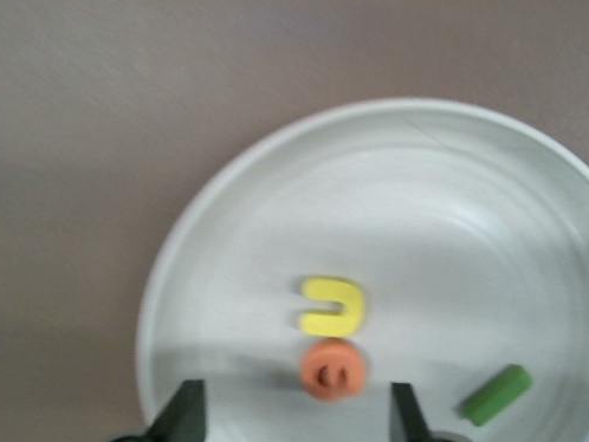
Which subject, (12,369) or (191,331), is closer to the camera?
(191,331)

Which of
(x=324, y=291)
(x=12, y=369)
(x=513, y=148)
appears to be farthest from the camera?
(x=12, y=369)

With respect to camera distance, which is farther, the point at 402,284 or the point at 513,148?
the point at 402,284

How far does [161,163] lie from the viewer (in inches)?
7.45

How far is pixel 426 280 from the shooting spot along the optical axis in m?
0.185

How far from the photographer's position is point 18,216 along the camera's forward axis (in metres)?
0.195

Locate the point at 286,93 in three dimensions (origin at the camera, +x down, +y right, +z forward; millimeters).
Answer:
(-50, -3, 183)

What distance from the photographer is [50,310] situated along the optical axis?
200 mm

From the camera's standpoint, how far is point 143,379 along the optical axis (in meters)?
0.171

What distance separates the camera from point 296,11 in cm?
17.9

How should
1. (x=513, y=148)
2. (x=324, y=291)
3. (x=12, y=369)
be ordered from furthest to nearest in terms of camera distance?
(x=12, y=369), (x=324, y=291), (x=513, y=148)

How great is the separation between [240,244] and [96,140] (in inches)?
2.81

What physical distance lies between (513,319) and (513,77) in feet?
0.326

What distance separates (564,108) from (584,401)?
122 mm

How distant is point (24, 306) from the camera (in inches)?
7.88

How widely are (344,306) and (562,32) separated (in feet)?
0.457

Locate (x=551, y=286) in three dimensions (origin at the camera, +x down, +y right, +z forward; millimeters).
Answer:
(27, 106, 179)

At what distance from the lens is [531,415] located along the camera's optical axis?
187mm

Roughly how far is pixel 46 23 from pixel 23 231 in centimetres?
8.2

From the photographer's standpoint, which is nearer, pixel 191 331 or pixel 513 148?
pixel 513 148

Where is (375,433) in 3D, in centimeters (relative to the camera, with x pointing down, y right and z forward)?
(9.3, 3.6, 19.5)

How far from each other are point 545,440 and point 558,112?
13.9cm

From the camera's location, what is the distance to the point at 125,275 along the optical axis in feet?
0.643
